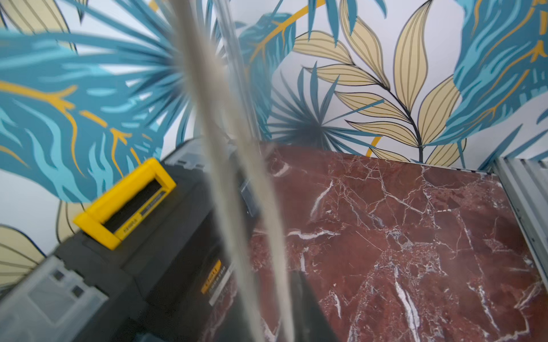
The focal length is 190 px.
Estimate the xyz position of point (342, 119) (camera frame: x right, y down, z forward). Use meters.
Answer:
(0.220, -0.152, 0.612)

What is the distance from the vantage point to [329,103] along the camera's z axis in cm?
59.8

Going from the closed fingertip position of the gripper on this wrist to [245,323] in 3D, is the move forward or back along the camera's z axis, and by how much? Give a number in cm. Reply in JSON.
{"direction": "back", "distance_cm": 3.0}

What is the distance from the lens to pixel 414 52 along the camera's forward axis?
441mm

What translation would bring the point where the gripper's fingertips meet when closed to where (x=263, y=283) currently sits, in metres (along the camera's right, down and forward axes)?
(-0.020, 0.154, 0.274)

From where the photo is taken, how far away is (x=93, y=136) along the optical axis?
1.142 ft

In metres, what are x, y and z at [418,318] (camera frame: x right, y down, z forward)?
(0.226, 0.217, 0.298)

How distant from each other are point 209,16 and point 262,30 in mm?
150

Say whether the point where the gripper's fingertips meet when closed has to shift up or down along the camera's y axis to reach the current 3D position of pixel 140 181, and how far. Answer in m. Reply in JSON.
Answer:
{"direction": "up", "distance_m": 0.034}

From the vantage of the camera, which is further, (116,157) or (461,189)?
(461,189)

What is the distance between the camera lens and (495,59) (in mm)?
397

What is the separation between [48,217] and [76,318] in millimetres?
209

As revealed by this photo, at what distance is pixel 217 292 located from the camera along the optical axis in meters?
0.345

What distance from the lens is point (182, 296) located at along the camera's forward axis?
265mm

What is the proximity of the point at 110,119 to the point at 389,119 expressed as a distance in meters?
0.676

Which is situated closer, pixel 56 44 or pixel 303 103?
pixel 56 44

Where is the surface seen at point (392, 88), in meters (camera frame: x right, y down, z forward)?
(0.311, -0.201, 0.503)

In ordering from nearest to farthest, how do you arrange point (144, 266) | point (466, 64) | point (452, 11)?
point (144, 266) → point (452, 11) → point (466, 64)

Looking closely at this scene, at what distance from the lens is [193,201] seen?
301 millimetres

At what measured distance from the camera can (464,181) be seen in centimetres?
46.6

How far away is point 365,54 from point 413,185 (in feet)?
1.089

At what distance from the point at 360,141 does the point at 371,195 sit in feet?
0.712

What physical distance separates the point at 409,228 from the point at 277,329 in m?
0.320

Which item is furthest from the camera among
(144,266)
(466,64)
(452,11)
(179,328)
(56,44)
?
(466,64)

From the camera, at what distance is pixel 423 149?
22.29 inches

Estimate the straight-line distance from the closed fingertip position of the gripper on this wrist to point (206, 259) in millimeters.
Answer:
244

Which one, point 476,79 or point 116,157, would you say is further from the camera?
point 476,79
